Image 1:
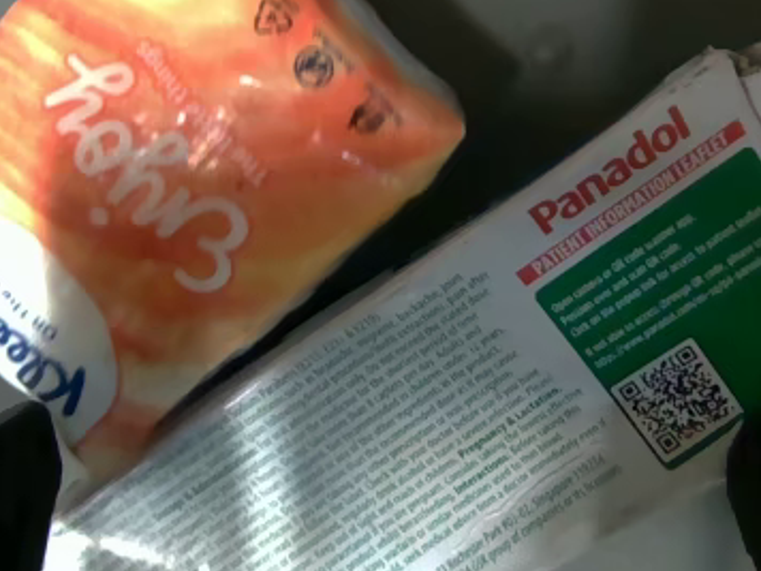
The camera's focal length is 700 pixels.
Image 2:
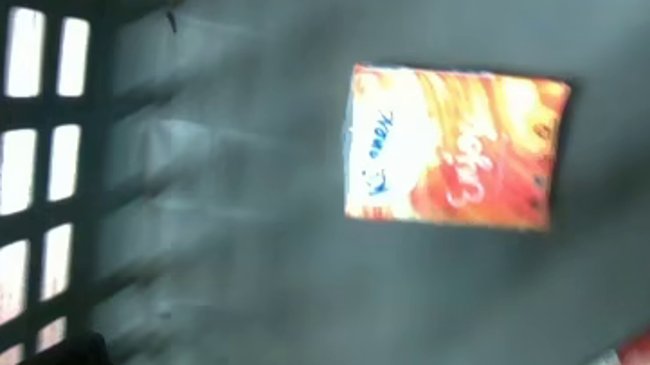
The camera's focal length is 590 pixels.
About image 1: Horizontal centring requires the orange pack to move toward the right.
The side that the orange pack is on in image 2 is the right.
